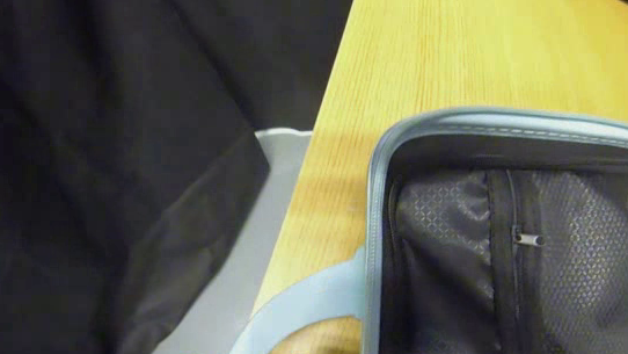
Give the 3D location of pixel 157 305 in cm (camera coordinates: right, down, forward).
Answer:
(-35.6, 33.3, 74.6)

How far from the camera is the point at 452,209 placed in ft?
0.550

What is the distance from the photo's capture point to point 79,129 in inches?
18.48

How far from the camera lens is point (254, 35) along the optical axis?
2.143 feet

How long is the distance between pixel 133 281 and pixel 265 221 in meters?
0.387

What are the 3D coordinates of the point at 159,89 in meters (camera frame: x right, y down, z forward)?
(-0.258, -0.176, 0.582)

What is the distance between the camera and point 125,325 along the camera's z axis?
26.47 inches

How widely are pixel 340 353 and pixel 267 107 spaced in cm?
77.2

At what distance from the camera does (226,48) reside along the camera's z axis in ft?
2.215

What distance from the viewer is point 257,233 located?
93.4cm

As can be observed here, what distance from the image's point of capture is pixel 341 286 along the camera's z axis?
14.3cm

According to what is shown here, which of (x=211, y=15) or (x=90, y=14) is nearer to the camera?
(x=90, y=14)

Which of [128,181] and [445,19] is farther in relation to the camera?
[128,181]

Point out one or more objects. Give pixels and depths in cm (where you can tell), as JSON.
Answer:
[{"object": "suitcase", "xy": [532, 304], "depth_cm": 15.1}, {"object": "pale handle", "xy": [236, 351]}]

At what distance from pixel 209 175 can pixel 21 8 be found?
537 mm

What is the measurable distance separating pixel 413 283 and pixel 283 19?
0.602m

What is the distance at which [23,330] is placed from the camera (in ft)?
1.376

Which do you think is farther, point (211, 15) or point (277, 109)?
point (277, 109)
